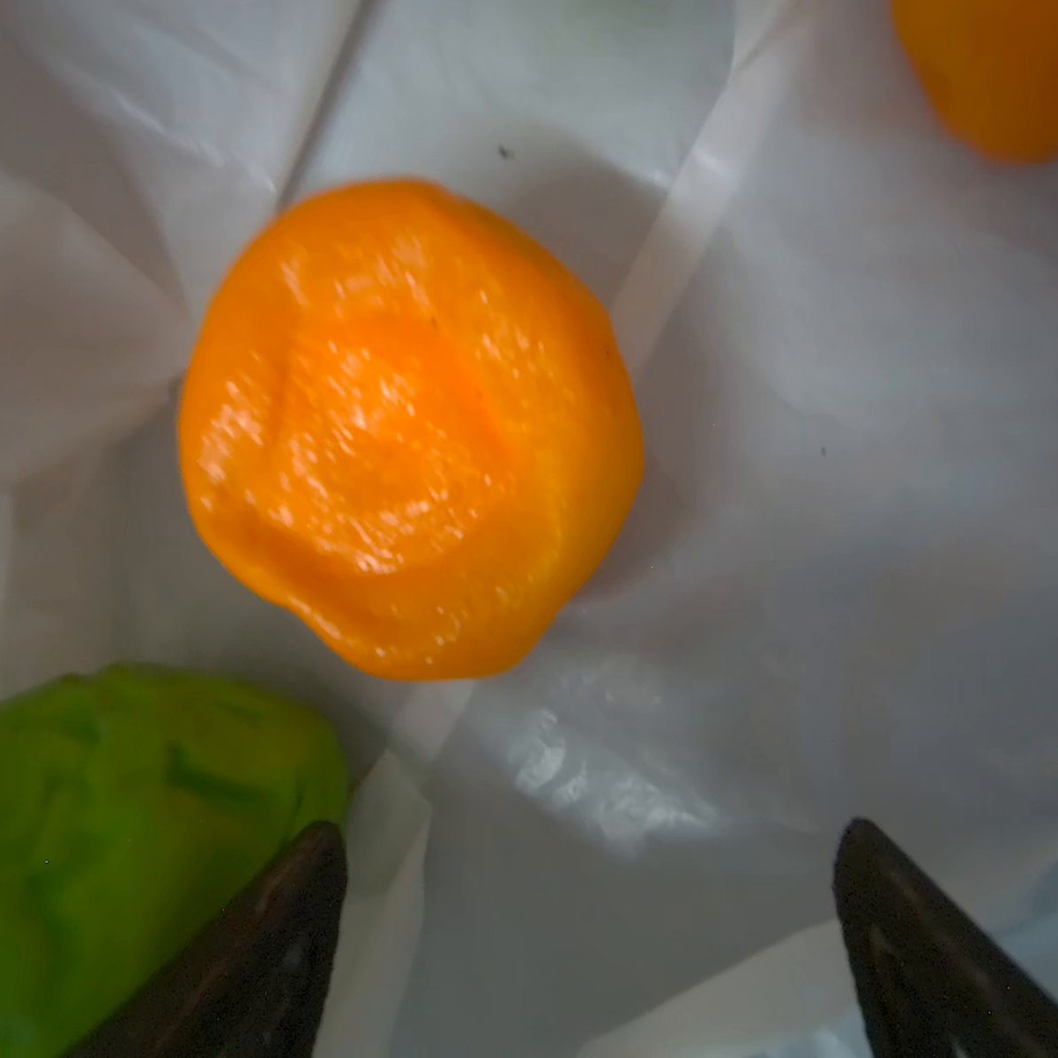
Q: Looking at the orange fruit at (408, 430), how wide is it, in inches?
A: Around 2.8 in
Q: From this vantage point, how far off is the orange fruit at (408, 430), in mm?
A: Around 90 mm
